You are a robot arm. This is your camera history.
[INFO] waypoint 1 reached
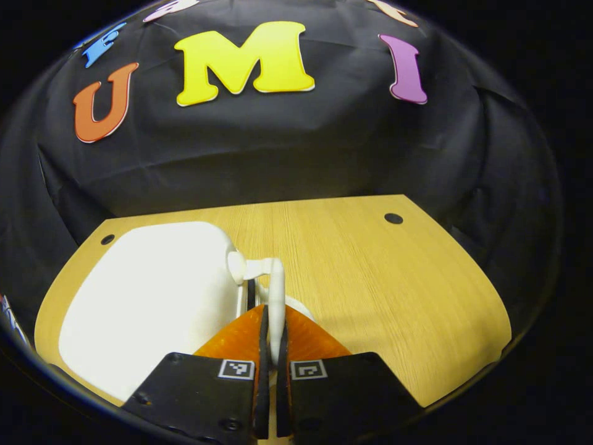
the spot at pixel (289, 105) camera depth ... 388 mm.
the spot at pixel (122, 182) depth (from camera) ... 420 mm.
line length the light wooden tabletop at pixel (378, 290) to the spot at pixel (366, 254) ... 98 mm.
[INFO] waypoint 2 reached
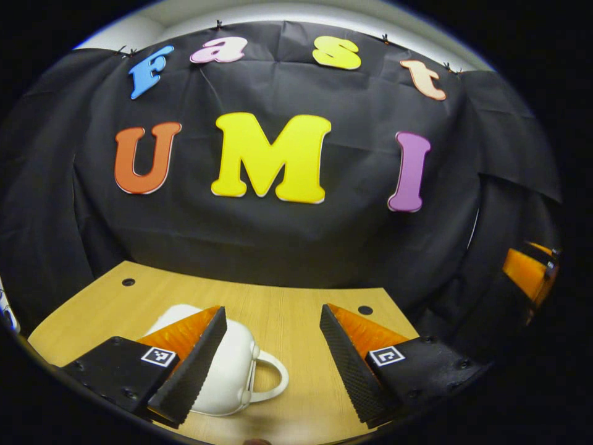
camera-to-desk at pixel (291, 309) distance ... 552 mm.
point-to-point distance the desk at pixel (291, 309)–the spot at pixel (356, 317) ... 497 mm.
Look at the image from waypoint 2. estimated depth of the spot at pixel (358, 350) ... 77 mm.
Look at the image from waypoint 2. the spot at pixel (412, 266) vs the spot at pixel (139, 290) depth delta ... 205 mm.
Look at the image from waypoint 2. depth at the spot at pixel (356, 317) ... 115 mm.
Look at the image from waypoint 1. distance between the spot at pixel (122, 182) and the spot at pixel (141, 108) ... 272 mm.
